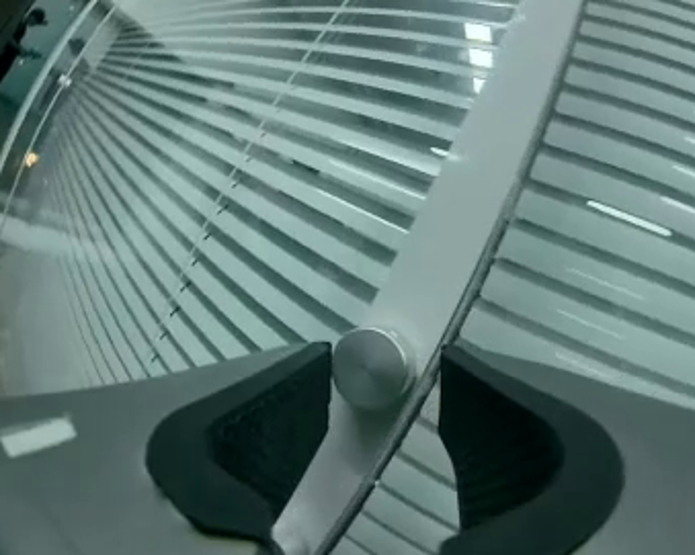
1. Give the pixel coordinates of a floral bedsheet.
I can't find the floral bedsheet in this picture.
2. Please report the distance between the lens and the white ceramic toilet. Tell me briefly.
I don't see any white ceramic toilet in this image.
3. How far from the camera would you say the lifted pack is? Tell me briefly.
I can't spot any lifted pack.
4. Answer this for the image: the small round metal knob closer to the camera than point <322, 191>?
yep
